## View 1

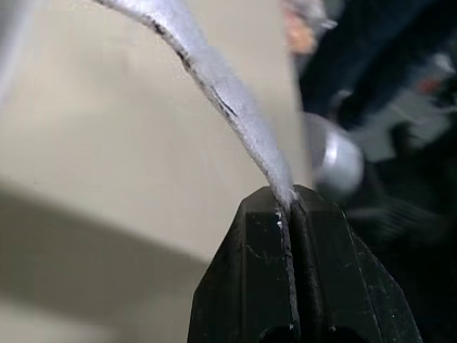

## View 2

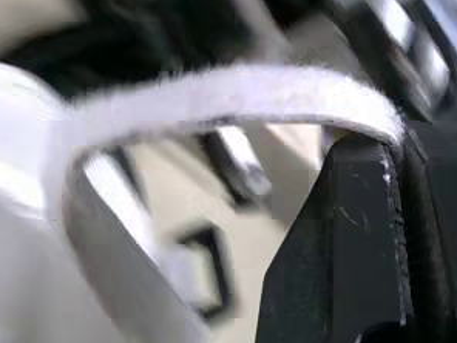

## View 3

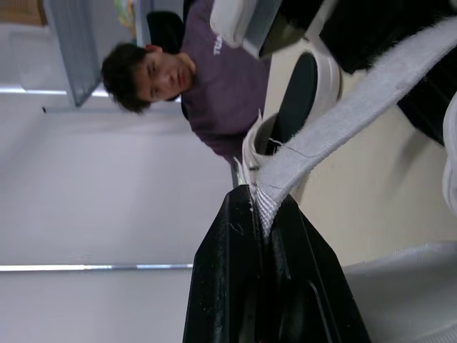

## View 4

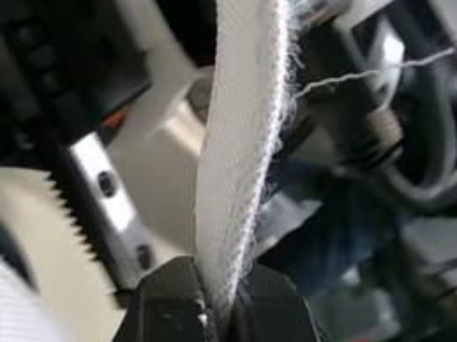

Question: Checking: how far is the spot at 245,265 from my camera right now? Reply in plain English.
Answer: The spot at 245,265 sits about 8.1 cm away.

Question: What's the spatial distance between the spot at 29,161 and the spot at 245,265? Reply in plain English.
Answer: I'd say 8.6 cm.

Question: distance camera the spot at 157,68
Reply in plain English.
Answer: Maybe 15.9 cm.

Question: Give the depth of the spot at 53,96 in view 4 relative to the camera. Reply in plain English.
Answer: Close to 13.8 cm.

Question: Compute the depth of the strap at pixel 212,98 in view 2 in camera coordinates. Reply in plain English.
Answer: The depth is 7.2 cm.

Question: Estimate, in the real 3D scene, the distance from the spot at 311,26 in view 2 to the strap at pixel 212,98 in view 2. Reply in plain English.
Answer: It comes to 12.3 cm.

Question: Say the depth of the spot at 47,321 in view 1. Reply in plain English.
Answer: 10.0 cm from the camera.

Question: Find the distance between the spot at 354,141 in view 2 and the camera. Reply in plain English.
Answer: 7.8 cm from the camera.

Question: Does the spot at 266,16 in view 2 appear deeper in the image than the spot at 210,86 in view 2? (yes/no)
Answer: Yes.

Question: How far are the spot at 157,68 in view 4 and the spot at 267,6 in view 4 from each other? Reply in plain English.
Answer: 7.3 cm

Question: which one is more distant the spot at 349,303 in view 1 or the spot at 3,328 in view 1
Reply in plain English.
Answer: the spot at 3,328 in view 1

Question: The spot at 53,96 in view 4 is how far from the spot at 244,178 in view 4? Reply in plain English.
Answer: Estimated: 7.1 cm.

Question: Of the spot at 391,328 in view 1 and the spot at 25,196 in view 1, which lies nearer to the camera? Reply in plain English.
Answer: The spot at 391,328 in view 1 is closest.

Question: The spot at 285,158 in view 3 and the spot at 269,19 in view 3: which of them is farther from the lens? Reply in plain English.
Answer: I'd go with the spot at 269,19 in view 3.

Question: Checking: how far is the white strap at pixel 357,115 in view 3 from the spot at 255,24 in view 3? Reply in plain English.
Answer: Close to 6.0 cm.

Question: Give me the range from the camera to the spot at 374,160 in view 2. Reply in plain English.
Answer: 7.4 cm.

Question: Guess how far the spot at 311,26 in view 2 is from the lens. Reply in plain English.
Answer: Around 18.6 cm.

